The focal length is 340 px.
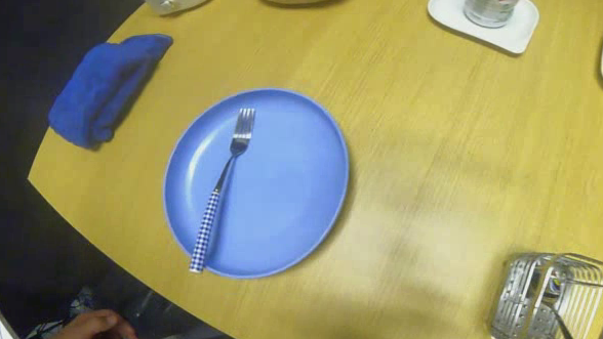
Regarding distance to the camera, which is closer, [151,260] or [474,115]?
[474,115]

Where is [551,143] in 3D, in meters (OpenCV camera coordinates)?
(0.266, -0.046, 0.297)

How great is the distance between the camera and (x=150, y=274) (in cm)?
38.0

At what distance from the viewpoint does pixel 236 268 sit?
12.96 inches

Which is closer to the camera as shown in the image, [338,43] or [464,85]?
[464,85]

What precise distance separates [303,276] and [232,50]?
0.373 metres

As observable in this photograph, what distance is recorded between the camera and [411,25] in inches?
15.89

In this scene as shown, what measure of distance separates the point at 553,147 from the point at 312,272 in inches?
12.01

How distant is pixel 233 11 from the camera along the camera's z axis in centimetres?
51.2

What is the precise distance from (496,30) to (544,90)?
0.119 meters

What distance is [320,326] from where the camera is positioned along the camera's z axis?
29.8 centimetres

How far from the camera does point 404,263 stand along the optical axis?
0.977ft

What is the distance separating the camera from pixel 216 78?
45.6cm

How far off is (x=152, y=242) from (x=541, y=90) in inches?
20.58

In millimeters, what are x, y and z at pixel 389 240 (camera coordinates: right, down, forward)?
(84, 78, 311)

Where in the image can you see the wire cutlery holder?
(554, 308)

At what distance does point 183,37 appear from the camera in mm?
526

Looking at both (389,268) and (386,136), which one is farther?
(386,136)
